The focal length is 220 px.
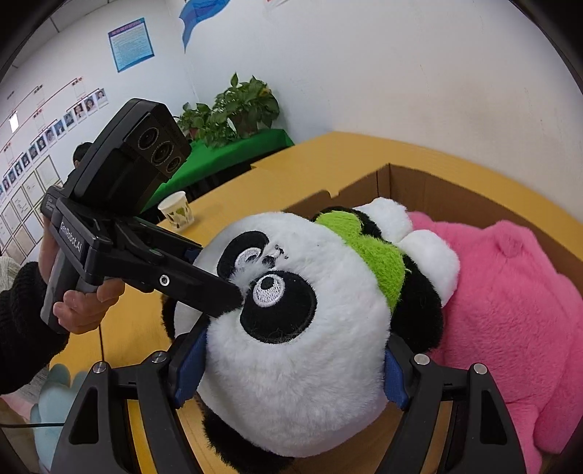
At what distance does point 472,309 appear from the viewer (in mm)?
105

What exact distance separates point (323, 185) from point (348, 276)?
0.40 m

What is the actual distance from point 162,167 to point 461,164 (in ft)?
2.07

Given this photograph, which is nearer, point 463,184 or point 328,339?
point 328,339

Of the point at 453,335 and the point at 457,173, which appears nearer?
the point at 453,335

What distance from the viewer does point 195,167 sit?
36.34 inches

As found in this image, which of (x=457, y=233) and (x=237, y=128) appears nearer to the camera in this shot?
(x=457, y=233)

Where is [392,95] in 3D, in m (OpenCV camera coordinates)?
(0.318, -0.477, 0.511)

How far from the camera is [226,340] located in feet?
0.28

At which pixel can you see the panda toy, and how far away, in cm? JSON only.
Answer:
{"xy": [292, 365], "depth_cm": 7.5}

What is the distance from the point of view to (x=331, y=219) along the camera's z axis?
118 mm

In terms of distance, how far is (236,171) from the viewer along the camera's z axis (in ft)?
3.56

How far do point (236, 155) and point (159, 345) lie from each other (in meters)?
0.96

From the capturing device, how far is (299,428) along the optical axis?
71 millimetres

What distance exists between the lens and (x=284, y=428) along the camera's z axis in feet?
0.24

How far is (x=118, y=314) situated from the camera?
31.3 cm

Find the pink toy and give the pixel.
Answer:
(510,310)

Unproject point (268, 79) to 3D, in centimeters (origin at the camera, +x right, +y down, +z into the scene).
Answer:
(-10.4, -86.9, 88.8)

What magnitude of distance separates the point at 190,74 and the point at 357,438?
2.53m
